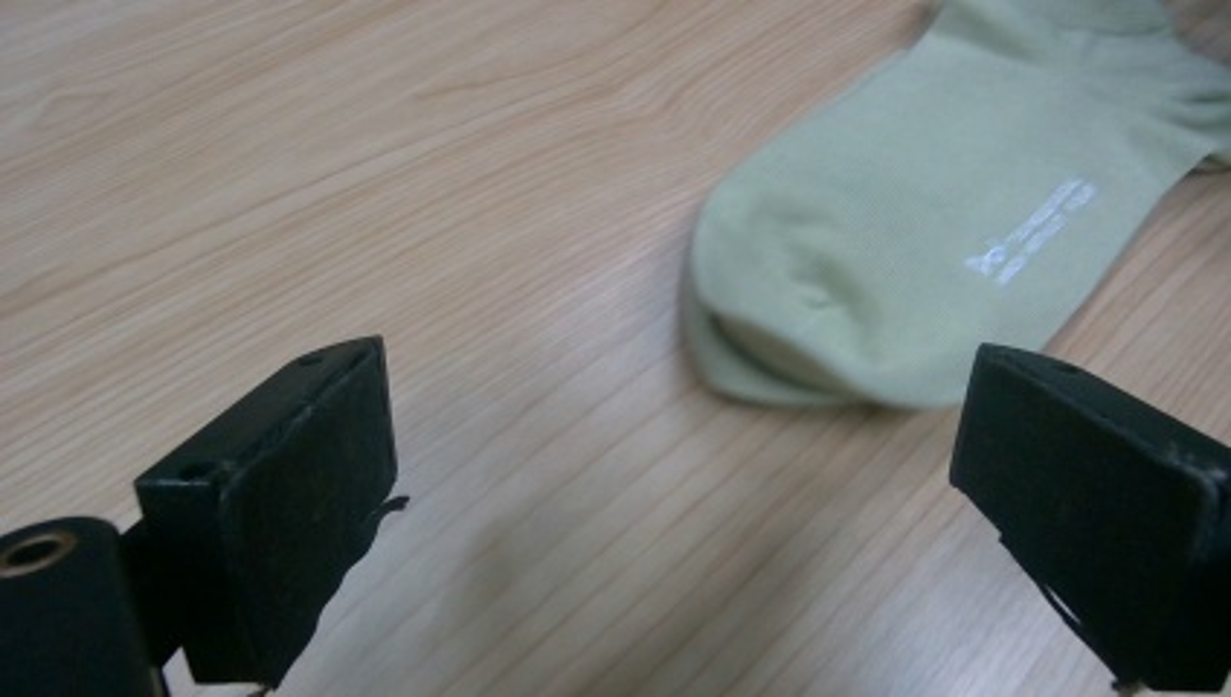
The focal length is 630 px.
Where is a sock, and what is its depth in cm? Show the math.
Pixel: (915, 230)
Endpoints: (857, 88), (1050, 331)
Size in the image = √((1050 − 857)² + (331 − 88)²) = 310 px
Physical size ≈ 8.4 cm
Distance = focal length × physical size / size in the image = 630 × 8.4 / 310 = 17.1 cm
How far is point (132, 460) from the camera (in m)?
0.13
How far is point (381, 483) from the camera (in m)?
0.09
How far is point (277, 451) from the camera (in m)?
0.07
